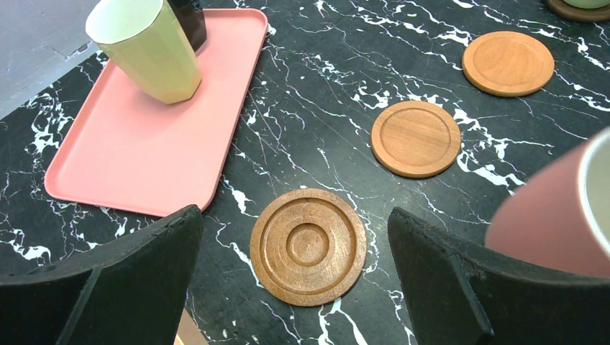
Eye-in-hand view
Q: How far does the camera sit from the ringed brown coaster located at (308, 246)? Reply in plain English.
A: The camera sees the ringed brown coaster located at (308, 246) at a depth of 29.3 centimetres.
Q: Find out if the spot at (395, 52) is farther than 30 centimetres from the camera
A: Yes.
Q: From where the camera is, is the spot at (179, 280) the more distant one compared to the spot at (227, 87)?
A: No.
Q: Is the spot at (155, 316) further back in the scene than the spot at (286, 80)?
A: No.
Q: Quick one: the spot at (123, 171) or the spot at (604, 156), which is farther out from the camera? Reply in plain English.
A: Between the spot at (123, 171) and the spot at (604, 156), the one that lies farther from the camera is the spot at (123, 171).
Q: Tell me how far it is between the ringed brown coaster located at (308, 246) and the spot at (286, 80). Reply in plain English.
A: The spot at (286, 80) lies at a distance from the ringed brown coaster located at (308, 246) of about 20.9 centimetres.
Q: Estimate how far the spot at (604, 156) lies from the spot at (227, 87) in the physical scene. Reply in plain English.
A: The direct distance between the spot at (227, 87) and the spot at (604, 156) works out to 35.7 centimetres.
